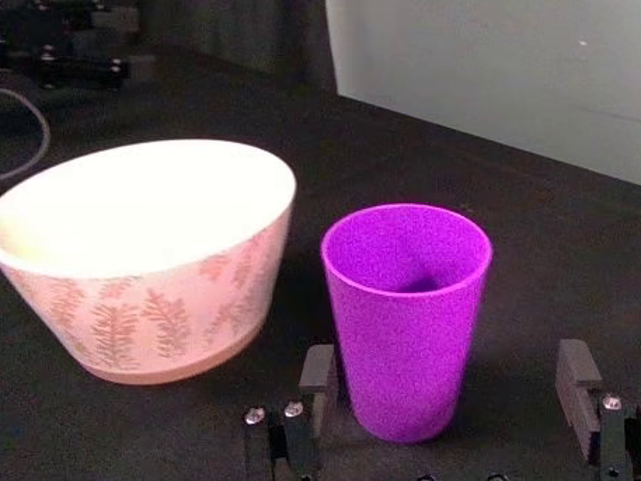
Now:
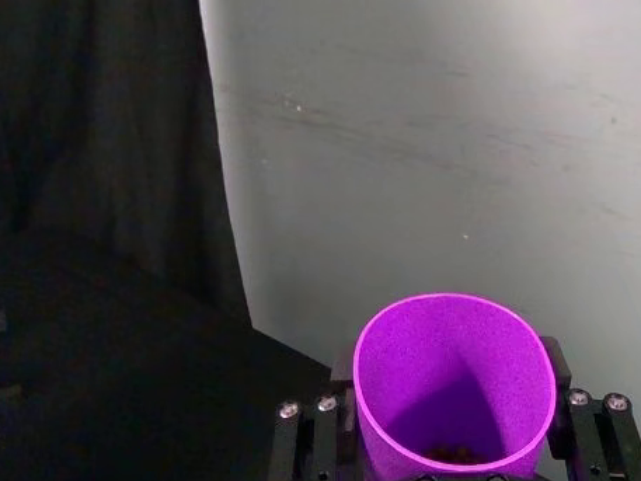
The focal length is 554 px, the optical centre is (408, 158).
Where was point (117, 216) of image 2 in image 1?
[222, 45]
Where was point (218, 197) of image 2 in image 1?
[320, 22]
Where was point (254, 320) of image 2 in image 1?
hidden
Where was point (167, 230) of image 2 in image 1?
[270, 61]
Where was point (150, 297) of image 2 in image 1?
[261, 81]
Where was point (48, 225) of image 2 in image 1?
[160, 42]
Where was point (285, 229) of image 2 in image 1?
[385, 65]
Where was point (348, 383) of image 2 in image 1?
on the gripper
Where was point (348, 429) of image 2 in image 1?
on the gripper
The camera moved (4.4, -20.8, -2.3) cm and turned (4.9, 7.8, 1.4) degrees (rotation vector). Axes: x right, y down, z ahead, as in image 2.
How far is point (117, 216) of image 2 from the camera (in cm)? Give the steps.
Same point in image 1: (222, 45)
Lens distortion: small
Without the rotation = (222, 45) rotated by (-4.9, -7.8, -1.4) degrees = (134, 94)
Shift in y = 94 - 216 = -122 px
Pixels from centre = 94 - 158 = -64 px
Depth = (focal length * move down - pixels from centre * move ahead) / shift = (554 * (-20.8) - (-64) * (-2.3)) / (-122) = (-11523.2 - 147.2) / (-122) = -11670.4 / (-122) = 95.7 cm
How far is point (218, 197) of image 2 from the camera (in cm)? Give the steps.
Same point in image 1: (320, 22)
Lens distortion: small
Without the rotation = (320, 22) rotated by (-4.9, -7.8, -1.4) degrees = (240, 71)
Shift in y = 71 - 197 = -126 px
Pixels from centre = 71 - 158 = -87 px
Depth = (focal length * move down - pixels from centre * move ahead) / shift = (554 * (-20.8) - (-87) * (-2.3)) / (-126) = (-11523.2 - 200.1) / (-126) = -11723.3 / (-126) = 93.0 cm
